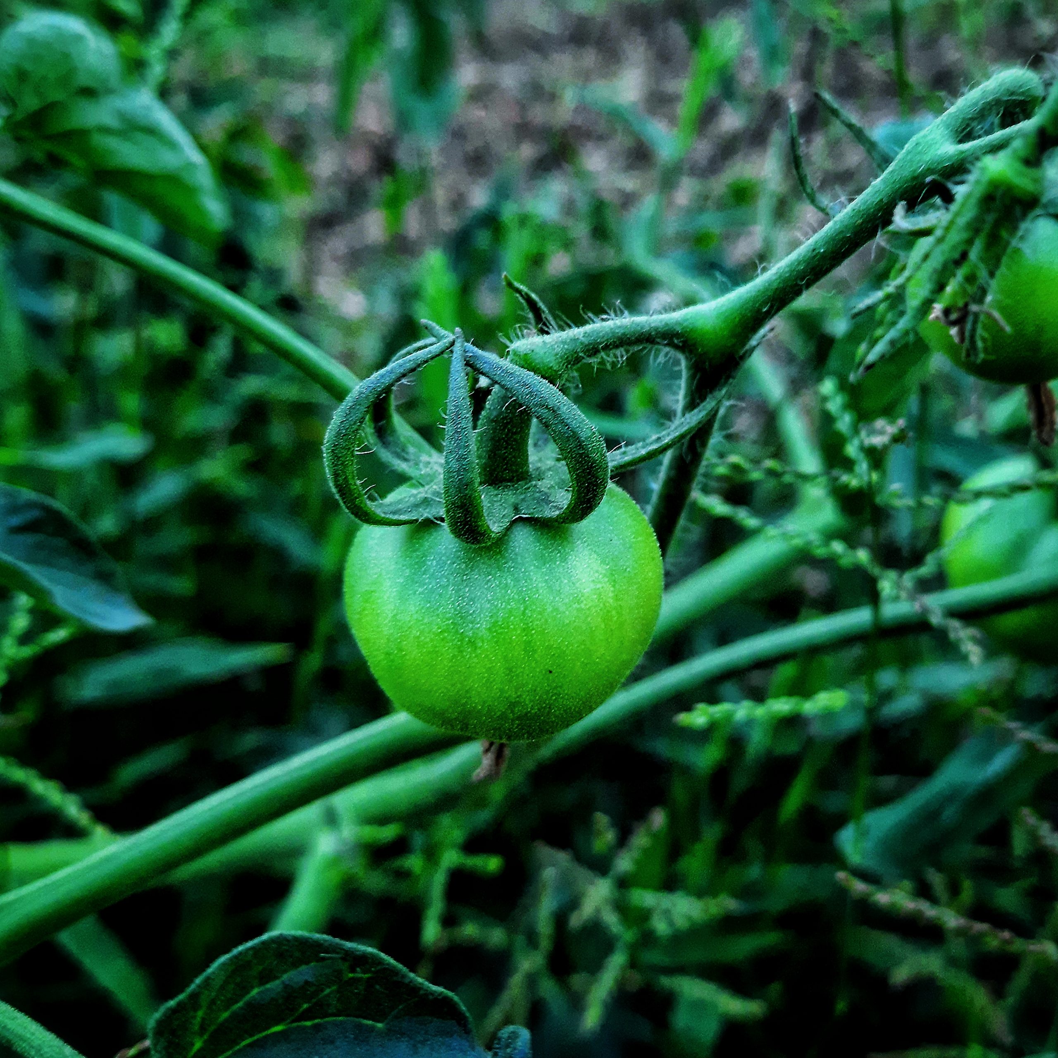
> Measure the green tomato at x=507, y=618 for me, longest side. Reply in plain English.
It comes to about 3.0 centimeters.
> Measure the straight-line distance from the green tomato at x=507, y=618 to the fuzzy stem at x=811, y=260. Reply in plain English.
About 4.6 centimeters.
> Compute the norm of the vector from the green leaf at x=163, y=670 to the tomato calyx at x=465, y=446. Reply in plain English.
Just about 16.6 centimeters.
> Quick one: depth of the fuzzy stem at x=811, y=260? Reply in plain English.
Roughly 16.0 centimeters from the viewpoint.
> between the green tomato at x=507, y=618 and the green leaf at x=163, y=670 which is further from camera
Reply in plain English.
That would be the green leaf.
